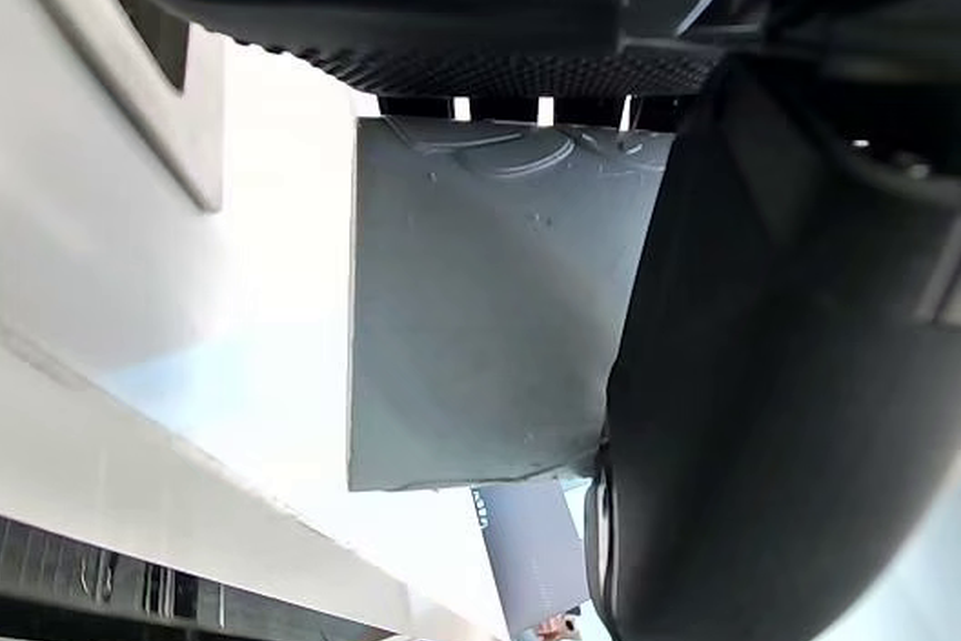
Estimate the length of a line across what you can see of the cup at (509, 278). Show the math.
True size ≈ 6.3 cm
Endpoints: (502, 481), (515, 126)
Size in pixels = √((515 − 502)² + (481 − 126)²) = 355 px
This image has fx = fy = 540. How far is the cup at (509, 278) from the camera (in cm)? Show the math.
Distance from the camera = focal length × true size / size in pixels = 540 × 6.3 / 355 = 9.6 cm
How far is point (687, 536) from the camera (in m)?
0.07
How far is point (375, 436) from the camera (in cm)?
9.2
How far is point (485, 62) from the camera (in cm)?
6.7
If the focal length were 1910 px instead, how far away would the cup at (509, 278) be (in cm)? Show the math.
Distance from the camera = focal length × true size / size in pixels = 1910 × 6.3 / 355 = 33.9 cm
